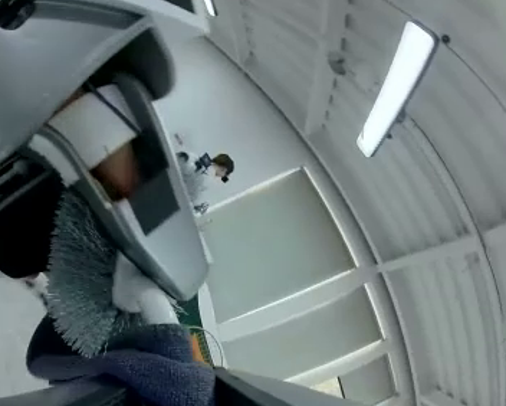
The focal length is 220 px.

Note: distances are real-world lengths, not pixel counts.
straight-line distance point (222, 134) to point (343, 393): 3.93 meters.
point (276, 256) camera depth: 2.79 meters.
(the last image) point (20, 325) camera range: 0.52 meters.
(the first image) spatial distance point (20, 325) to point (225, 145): 3.16 meters.
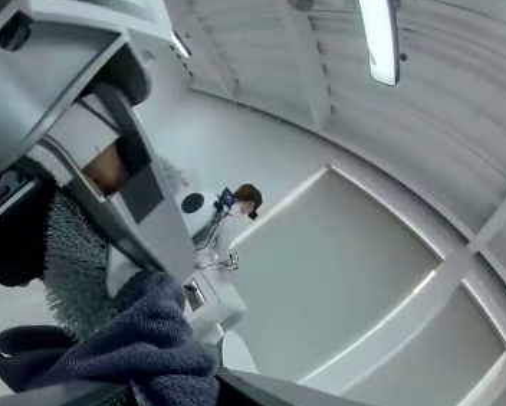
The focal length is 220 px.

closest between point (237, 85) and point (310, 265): Point (310, 265).
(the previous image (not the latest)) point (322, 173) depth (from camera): 3.07 meters.
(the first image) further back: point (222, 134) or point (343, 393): Point (222, 134).
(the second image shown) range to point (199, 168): 3.13 meters.
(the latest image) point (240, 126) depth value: 3.32 meters.
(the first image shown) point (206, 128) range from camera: 3.37 meters.
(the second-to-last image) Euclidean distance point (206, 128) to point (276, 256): 2.15 meters.
